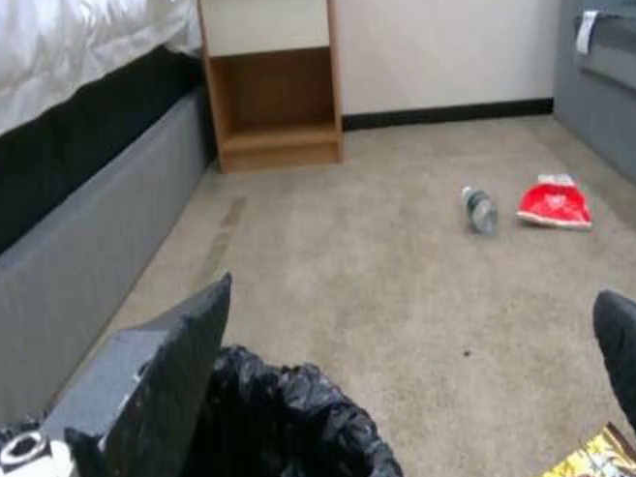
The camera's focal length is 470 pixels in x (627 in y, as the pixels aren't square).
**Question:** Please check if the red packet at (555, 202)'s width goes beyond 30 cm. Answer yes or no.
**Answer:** no

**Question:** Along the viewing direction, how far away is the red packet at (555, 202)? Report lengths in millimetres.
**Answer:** 1107

